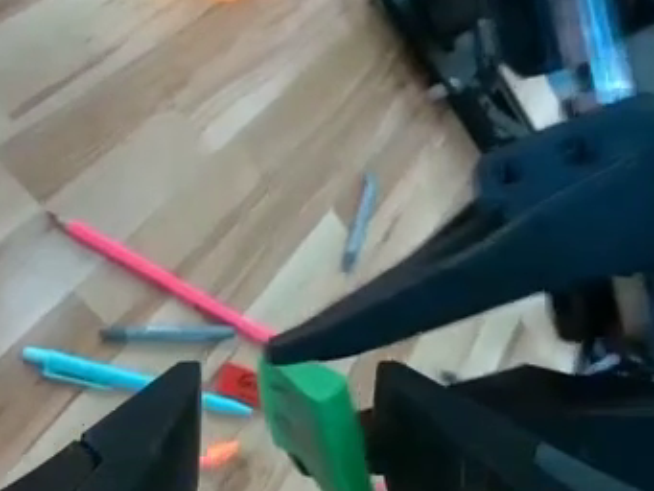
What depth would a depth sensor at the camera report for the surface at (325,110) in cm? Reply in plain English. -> The distance between the lens and the surface at (325,110) is 49.6 cm.
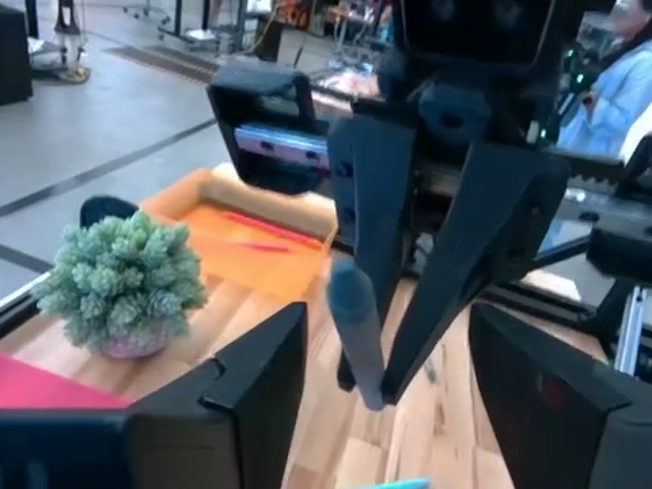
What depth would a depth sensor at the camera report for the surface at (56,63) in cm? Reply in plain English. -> The distance between the lens and the surface at (56,63) is 375.5 cm.
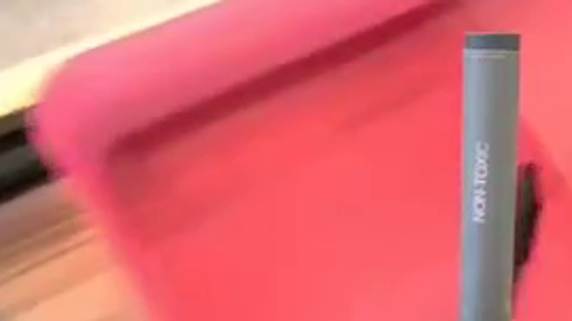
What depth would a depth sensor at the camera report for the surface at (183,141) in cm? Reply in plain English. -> The distance between the lens and the surface at (183,141) is 27.1 cm.
